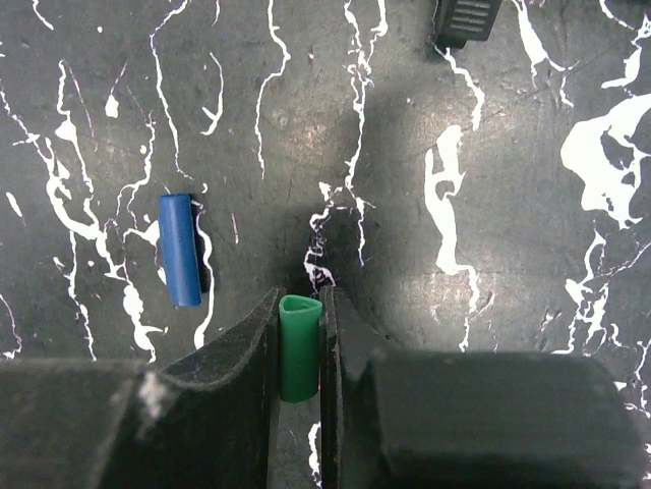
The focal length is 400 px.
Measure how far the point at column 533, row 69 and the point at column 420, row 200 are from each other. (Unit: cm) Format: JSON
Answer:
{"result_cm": 5.4}
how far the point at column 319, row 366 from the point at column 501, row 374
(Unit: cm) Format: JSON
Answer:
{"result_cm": 9.5}
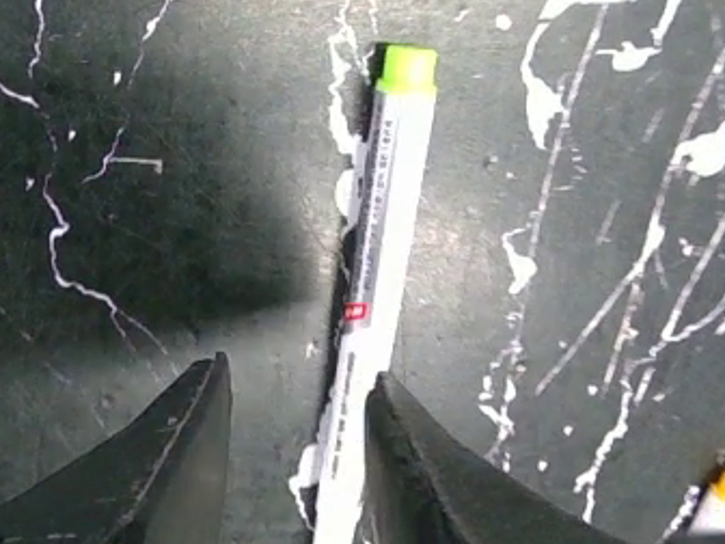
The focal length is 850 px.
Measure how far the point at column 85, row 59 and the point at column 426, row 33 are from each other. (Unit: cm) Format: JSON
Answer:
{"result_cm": 6.1}
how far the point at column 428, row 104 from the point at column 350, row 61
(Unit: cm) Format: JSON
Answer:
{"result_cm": 1.6}
